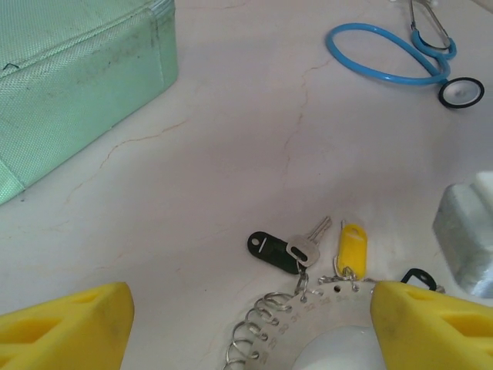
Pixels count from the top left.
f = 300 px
From the gripper camera's point of view, where exactly is the black-tagged key? Please answer with x, y, z in cm using the axes x right, y down, z forward.

1.9, 4.9, 22.9

Suppose the fingertips of the gripper sit at the origin. Along the camera axes, x right, y down, z forward, where is the yellow tag, in cm?

8.2, 1.4, 14.4

